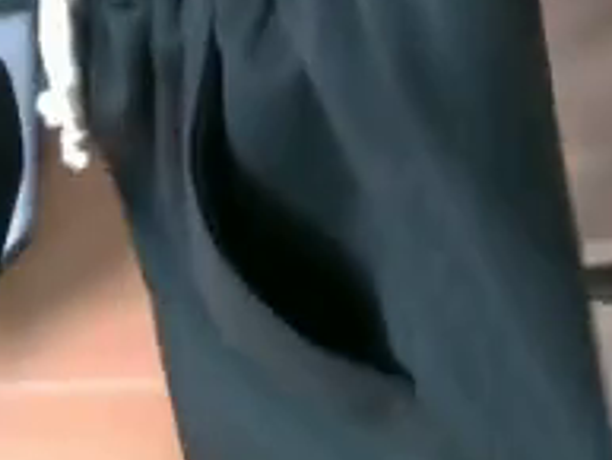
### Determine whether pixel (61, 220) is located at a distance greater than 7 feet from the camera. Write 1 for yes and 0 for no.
0

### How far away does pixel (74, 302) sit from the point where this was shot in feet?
4.3 feet.

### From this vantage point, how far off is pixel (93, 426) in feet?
Close to 4.4 feet.

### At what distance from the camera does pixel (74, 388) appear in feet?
Maybe 4.4 feet.

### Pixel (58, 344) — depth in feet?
4.3 feet or so.

